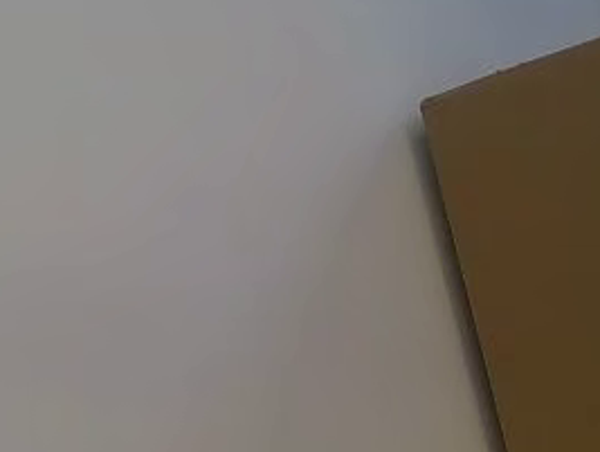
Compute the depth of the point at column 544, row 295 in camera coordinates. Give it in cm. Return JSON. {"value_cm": 83.7}
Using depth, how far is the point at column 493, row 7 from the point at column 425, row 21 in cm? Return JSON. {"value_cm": 17.2}
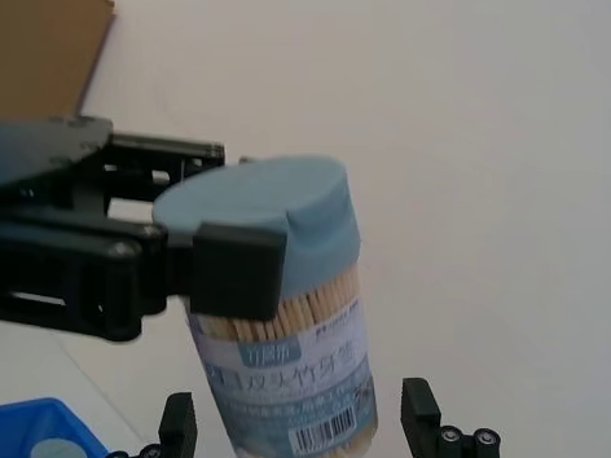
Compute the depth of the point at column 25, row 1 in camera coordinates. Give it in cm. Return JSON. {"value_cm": 67.7}
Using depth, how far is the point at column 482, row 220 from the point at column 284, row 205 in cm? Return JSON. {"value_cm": 35.4}
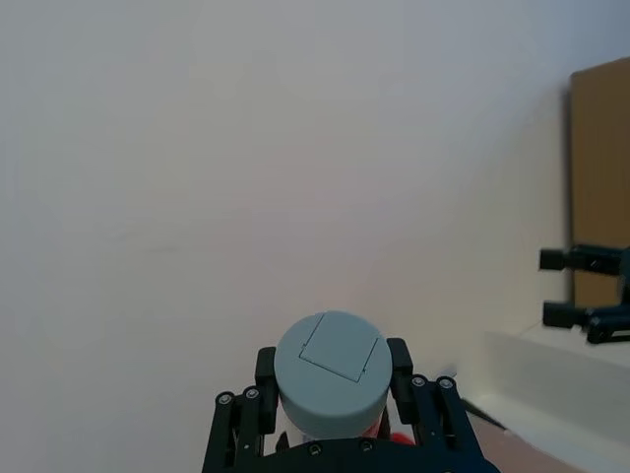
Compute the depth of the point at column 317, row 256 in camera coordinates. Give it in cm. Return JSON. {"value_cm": 52.7}
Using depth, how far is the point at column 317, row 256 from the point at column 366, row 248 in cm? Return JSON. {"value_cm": 8.5}
